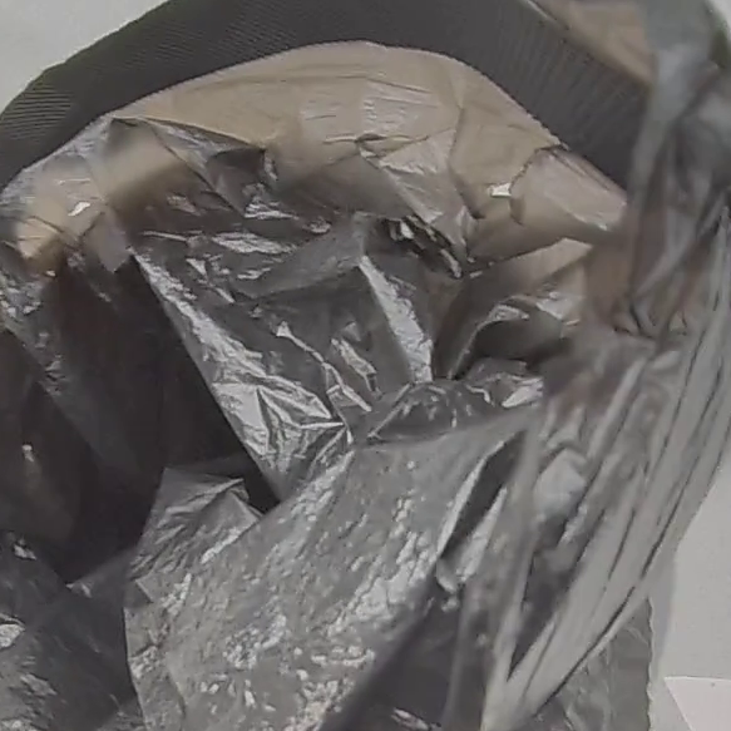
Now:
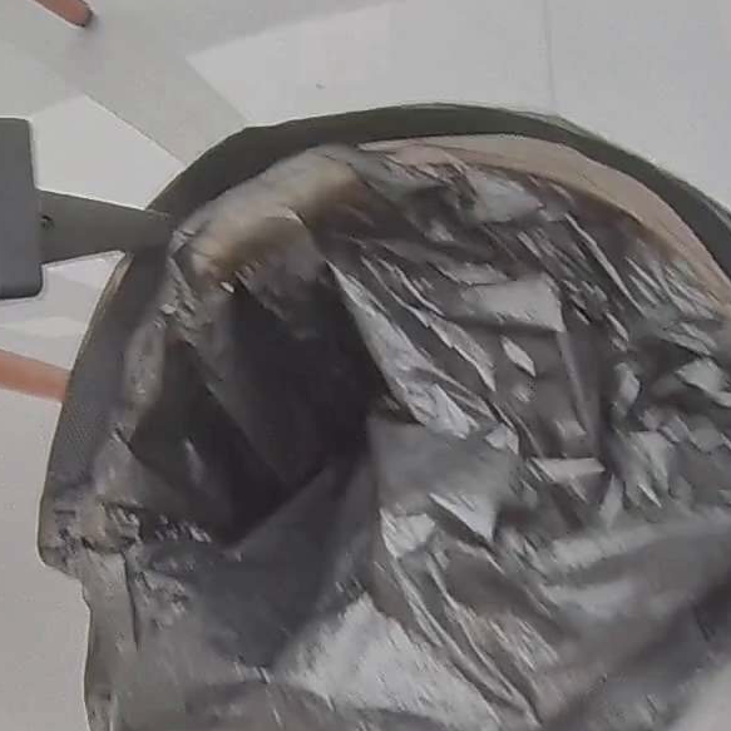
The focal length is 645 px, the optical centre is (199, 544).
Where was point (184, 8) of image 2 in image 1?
[68, 19]
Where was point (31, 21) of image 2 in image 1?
out of view
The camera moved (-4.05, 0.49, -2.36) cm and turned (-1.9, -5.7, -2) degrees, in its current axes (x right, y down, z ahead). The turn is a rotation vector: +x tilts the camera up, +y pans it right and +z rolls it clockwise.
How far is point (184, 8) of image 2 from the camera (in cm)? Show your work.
Match in image 1: (68, 19)
Lens distortion: too large to triangulate
Estimated depth ≈ 49.7 cm
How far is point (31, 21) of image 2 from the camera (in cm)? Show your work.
Match in image 1: out of view, so can't triangulate
Estimated depth ≈ 60.4 cm
